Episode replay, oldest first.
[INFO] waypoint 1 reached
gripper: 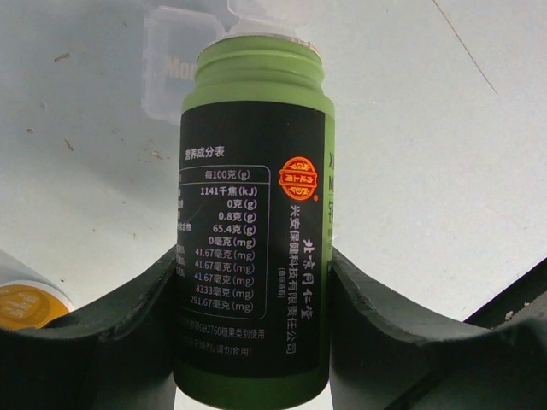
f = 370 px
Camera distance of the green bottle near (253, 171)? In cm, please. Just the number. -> 9.6
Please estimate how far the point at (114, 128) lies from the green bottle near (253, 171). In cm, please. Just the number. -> 9.7
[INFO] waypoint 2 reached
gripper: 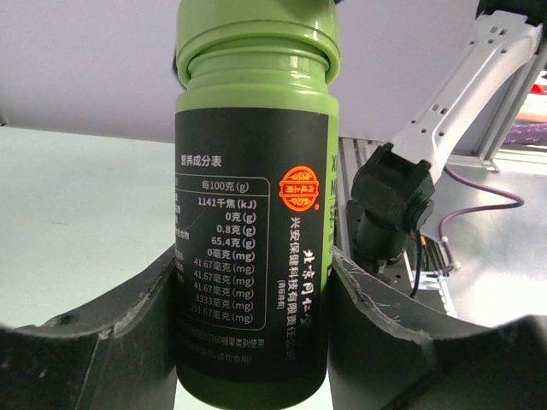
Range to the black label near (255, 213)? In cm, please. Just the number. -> 9.5
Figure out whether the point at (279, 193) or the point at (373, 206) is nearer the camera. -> point at (279, 193)
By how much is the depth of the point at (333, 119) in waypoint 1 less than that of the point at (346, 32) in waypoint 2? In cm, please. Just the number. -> 52.3
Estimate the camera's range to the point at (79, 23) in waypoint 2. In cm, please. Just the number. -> 65.0
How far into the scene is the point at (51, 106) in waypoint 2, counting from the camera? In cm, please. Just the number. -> 75.5
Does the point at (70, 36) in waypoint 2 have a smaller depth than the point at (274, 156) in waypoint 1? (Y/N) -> N
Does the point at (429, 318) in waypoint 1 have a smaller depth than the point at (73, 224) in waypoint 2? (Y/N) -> Y
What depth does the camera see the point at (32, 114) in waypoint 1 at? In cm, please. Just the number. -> 15.8
